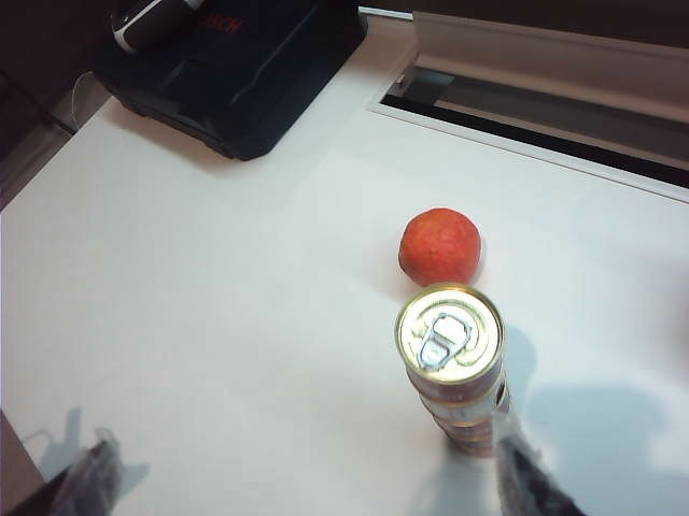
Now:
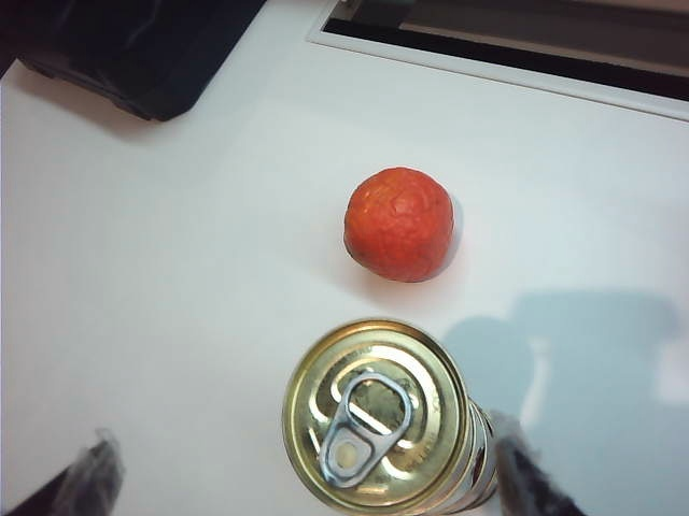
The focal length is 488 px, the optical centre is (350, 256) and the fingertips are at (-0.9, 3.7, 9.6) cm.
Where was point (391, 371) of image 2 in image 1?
[459, 313]
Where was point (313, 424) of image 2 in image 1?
[412, 338]
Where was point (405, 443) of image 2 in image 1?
[465, 351]
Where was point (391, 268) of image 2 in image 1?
[434, 279]
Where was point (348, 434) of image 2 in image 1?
[433, 344]
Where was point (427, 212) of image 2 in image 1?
[464, 241]
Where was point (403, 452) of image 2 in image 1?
[463, 356]
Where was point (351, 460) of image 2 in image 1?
[435, 357]
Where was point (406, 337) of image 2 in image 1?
[470, 295]
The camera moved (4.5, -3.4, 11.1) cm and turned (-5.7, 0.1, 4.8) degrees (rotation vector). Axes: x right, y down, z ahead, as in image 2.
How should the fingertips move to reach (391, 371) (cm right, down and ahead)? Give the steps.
Match in image 1: (459, 313)
Lens distortion: small
Corrected for the turn = (459, 313) rotated by (5.7, -0.1, -4.8) degrees = (460, 255)
Shift in y = 255 - 371 = -116 px
Pixels from centre = 255 - 256 = -1 px
Depth = (focal length × move down - pixels from centre × move ahead) / shift = (488 × (-3.4) - (-1) × 11.1) / (-116) = (-1659.2 - (-11.1)) / (-116) = -1648.1 / (-116) = 14.2 cm
Right of the camera = (x - centre x) × depth / focal length = (391 - 350) × 14.2 / 488 = 1.2 cm
Down from the camera = (y - centre y) × depth / focal length = (371 - 256) × 14.2 / 488 = 3.3 cm
Offset = (right, down, depth) - fingertips = (1.2, 3.3, 14.2) - (-0.9, 3.7, 9.6) = (2.1, -0.4, 4.6) cm
Between the fingers? no
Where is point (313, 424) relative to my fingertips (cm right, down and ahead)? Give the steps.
Match in image 1: (412, 338)
Lens distortion: small
Corrected for the turn = (412, 338) rotated by (5.7, -0.1, -4.8) degrees = (415, 283)
Shift in y = 283 - 424 = -141 px
Pixels from centre = 283 - 256 = 27 px
Depth = (focal length × move down - pixels from centre × move ahead) / shift = (488 × (-3.4) - 27 × 11.1) / (-141) = (-1659.2 - 299.7) / (-141) = -1958.9 / (-141) = 13.9 cm
Right of the camera = (x - centre x) × depth / focal length = (313 - 350) × 13.9 / 488 = -1.1 cm
Down from the camera = (y - centre y) × depth / focal length = (424 - 256) × 13.9 / 488 = 4.8 cm
Offset = (right, down, depth) - fingertips = (-1.1, 4.8, 13.9) - (-0.9, 3.7, 9.6) = (-0.2, 1.1, 4.3) cm
Between the fingers? no
